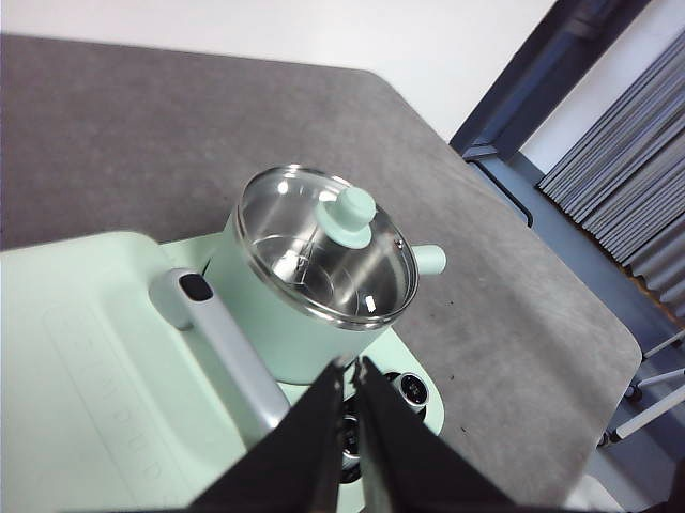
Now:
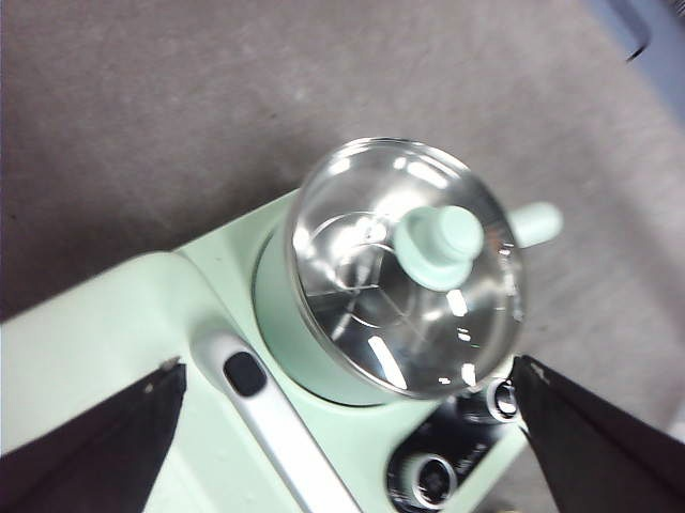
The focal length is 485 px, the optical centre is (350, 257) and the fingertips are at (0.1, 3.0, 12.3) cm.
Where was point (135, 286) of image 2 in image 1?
[108, 248]
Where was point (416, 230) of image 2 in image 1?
[331, 208]
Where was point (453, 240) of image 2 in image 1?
[355, 201]
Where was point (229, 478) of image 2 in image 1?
[172, 384]
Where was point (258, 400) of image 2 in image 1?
[206, 305]
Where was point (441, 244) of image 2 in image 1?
[348, 205]
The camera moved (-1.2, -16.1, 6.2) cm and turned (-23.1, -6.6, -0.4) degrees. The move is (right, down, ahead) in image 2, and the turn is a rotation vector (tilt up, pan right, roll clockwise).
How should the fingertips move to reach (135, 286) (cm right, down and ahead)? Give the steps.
In image 1: (108, 248)
Lens distortion: small
With the camera's turn undone = (108, 248) rotated by (23.1, 6.6, 0.4) degrees = (157, 44)
Parallax in y = 44 - 286 = -242 px
Pixels from centre = 44 - 257 = -213 px
Depth = (focal length * move down - pixels from centre * move ahead) / parallax = (485 * (-16.1) - (-213) * 6.2) / (-242) = (-7808.5 - (-1320.6)) / (-242) = -6487.9 / (-242) = 26.8 cm
Right of the camera = (x - centre x) * depth / focal length = (135 - 350) * 26.8 / 485 = -11.9 cm
Down from the camera = (y - centre y) * depth / focal length = (286 - 257) * 26.8 / 485 = 1.6 cm
Offset = (right, down, depth) - fingertips = (-11.9, 1.6, 26.8) - (0.1, 3.0, 12.3) = (-12.0, -1.4, 14.5) cm
Would the fingertips close on that exact spot? no
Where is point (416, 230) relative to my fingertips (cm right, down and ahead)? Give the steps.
In image 1: (331, 208)
Lens distortion: small
With the camera's turn undone = (331, 208) rotated by (23.1, 6.6, 0.4) degrees = (390, -11)
Parallax in y = -11 - 230 = -241 px
Pixels from centre = -11 - 257 = -268 px
Depth = (focal length * move down - pixels from centre * move ahead) / parallax = (485 * (-16.1) - (-268) * 6.2) / (-241) = (-7808.5 - (-1661.6)) / (-241) = -6146.9 / (-241) = 25.5 cm
Right of the camera = (x - centre x) * depth / focal length = (416 - 350) * 25.5 / 485 = 3.5 cm
Down from the camera = (y - centre y) * depth / focal length = (230 - 257) * 25.5 / 485 = -1.4 cm
Offset = (right, down, depth) - fingertips = (3.5, -1.4, 25.5) - (0.1, 3.0, 12.3) = (3.4, -4.4, 13.2) cm
Would the fingertips close on that exact spot? no
